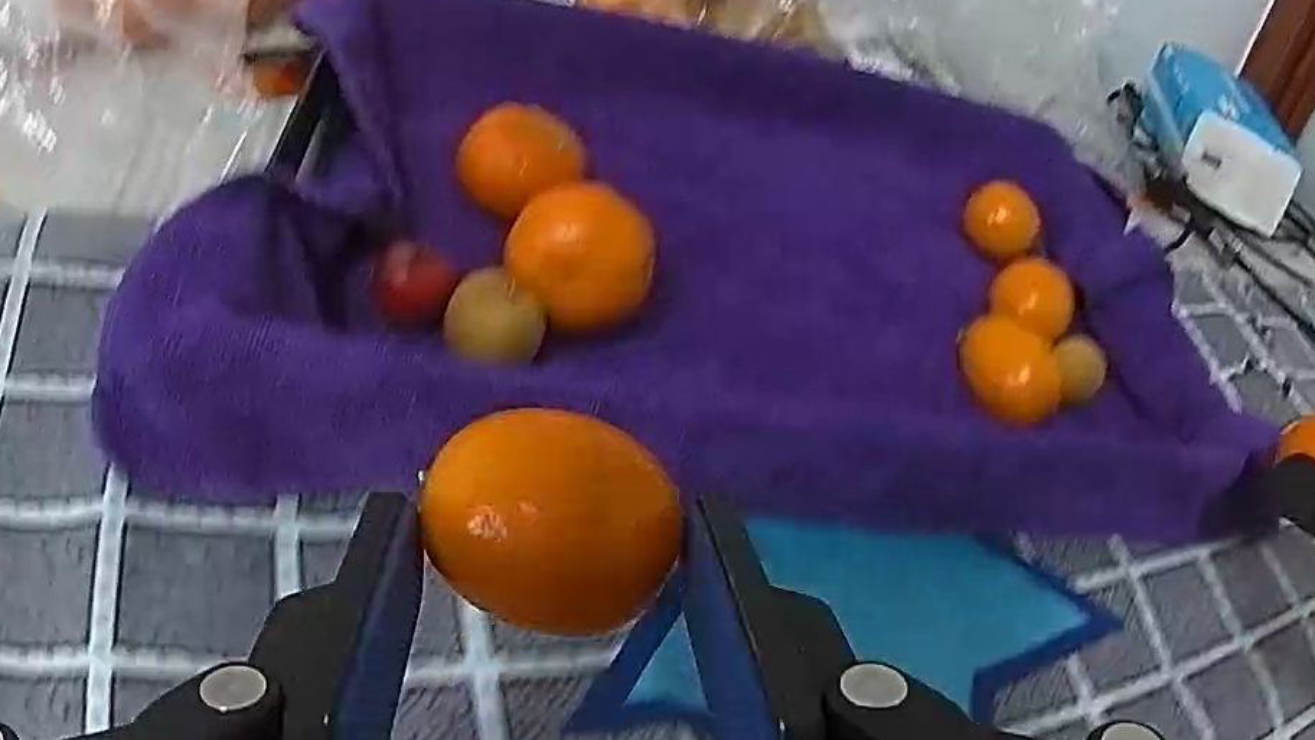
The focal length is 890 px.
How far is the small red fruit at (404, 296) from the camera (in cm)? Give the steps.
Real size ≈ 2.4 cm
Endpoints: (391, 324), (429, 245)
Size in pixels = sqrt((429 - 391)^2 + (324 - 245)^2) = 88 px
Depth = focal length * real size / size in pixels = 890 * 2.4 / 88 = 24.3 cm
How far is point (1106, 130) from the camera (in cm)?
45.8
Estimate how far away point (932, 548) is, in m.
0.231
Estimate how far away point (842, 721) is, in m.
0.072
